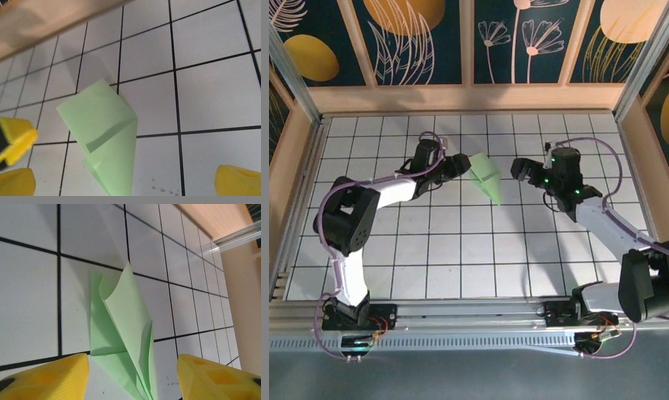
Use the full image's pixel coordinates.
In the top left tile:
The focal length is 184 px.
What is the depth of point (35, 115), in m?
0.41
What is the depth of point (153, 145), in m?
0.26
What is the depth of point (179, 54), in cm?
28.7
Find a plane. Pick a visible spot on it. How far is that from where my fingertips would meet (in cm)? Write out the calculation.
Where the fingertips would meet: pixel (123, 176), depth ≈ 9.3 cm
Plane: pixel (106, 135), depth ≈ 28.3 cm
Ahead = object depth − fingertip depth = 28.3 − 9.3 = 19.0 cm
Right of the fingertips ≈ -2.3 cm
Down from the fingertips ≈ 0.6 cm
Total distance = √(ahead² + right² + down²) = √(19.0² + (-2.3)² + 0.6²) = 19.1 cm
